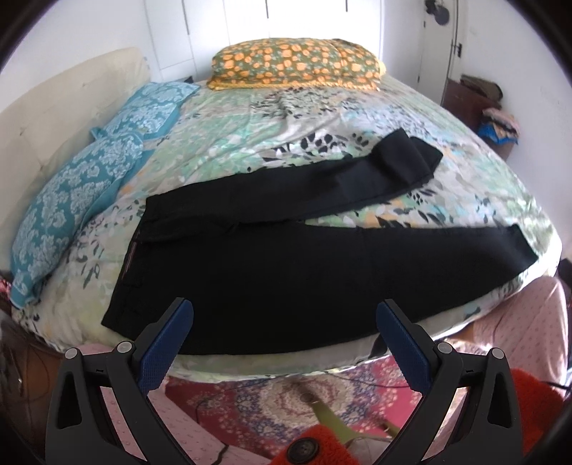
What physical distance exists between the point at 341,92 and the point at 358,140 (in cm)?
52.9

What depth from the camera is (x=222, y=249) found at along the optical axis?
372 millimetres

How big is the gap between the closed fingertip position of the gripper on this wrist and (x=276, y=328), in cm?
18.4

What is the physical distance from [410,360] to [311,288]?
0.257 m

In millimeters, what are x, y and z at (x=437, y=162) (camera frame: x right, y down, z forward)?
(464, -223, 516)

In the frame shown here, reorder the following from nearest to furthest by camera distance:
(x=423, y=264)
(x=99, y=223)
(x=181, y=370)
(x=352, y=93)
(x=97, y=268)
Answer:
(x=181, y=370) → (x=423, y=264) → (x=97, y=268) → (x=99, y=223) → (x=352, y=93)

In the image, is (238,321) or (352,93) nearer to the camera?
(238,321)

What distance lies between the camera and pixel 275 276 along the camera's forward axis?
1.107 ft

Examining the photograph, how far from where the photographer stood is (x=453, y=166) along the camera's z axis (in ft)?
1.690

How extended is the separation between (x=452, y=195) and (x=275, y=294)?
0.496 meters

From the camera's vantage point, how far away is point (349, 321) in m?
0.288

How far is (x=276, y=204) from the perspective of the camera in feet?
1.427

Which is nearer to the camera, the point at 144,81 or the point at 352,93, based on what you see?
the point at 352,93

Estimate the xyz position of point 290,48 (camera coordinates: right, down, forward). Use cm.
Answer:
(3.7, -95.3, 81.9)

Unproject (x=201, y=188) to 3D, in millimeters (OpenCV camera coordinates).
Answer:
(-198, -116, 501)

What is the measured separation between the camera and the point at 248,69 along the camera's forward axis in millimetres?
878

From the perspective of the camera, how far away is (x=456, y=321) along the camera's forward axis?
26.6 centimetres

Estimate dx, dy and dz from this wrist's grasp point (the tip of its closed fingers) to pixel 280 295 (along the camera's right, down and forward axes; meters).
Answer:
(-0.003, 0.053, 0.187)

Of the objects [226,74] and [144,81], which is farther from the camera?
[144,81]

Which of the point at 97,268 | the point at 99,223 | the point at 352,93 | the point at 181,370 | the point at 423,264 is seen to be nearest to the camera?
the point at 181,370

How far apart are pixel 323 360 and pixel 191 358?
19.1 cm

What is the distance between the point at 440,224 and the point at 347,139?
0.377 meters

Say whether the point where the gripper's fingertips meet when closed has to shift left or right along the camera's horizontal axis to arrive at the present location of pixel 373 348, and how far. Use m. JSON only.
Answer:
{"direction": "right", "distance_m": 0.130}

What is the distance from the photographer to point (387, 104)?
0.799 m

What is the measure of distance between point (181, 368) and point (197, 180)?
0.451m

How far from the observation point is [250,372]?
0.879 ft

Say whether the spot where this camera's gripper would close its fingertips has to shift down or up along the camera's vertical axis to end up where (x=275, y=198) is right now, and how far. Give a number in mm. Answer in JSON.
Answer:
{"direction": "up", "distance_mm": 114}
